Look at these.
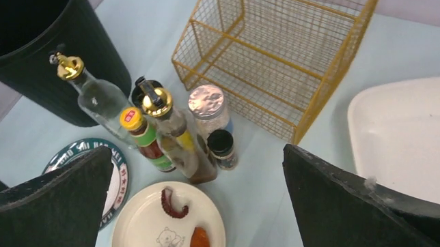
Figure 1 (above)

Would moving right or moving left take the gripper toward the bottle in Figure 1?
left
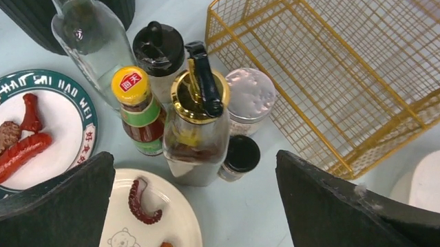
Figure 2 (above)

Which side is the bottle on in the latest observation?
left
